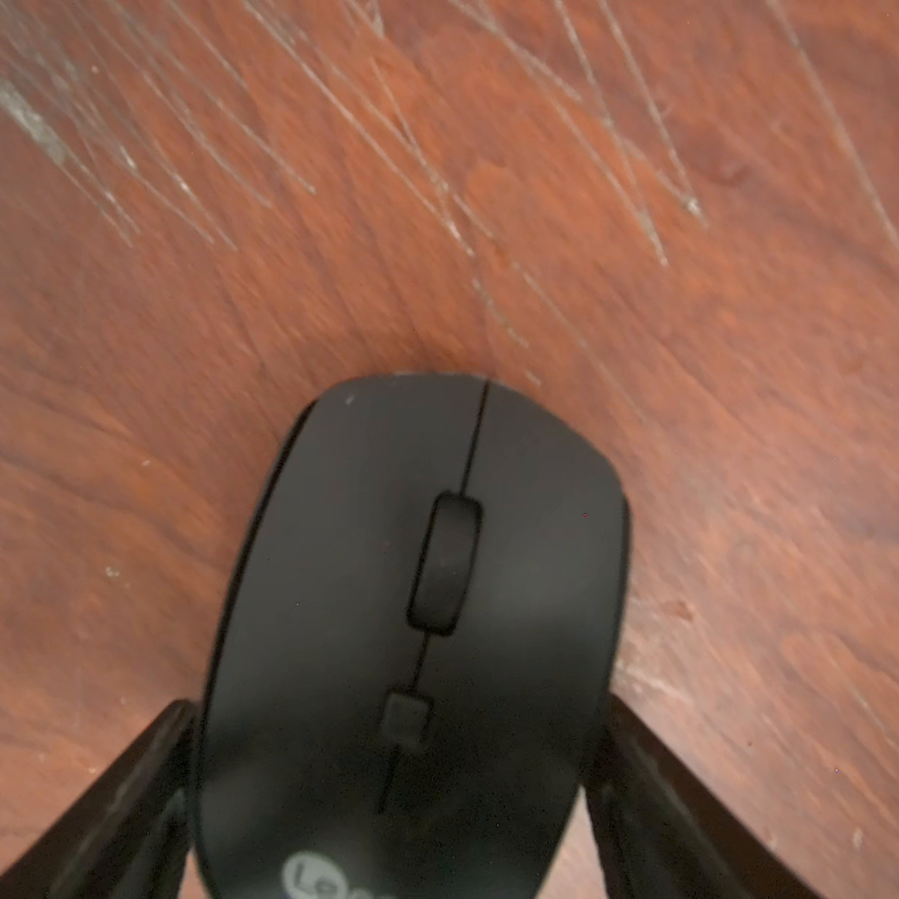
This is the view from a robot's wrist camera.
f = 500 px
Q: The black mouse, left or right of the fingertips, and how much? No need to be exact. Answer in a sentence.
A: With respect to the gripper tips, the lateral displacement of the black mouse is 6 millimetres right.
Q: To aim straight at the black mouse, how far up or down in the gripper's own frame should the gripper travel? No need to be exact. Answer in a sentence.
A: Viewed through the wrist-mounted camera, the black mouse is displaced vertically from the gripper's boresight by 48 millimetres up.
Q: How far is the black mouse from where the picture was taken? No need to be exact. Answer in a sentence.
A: Along the camera's viewing axis, the black mouse is 75 millimetres out.
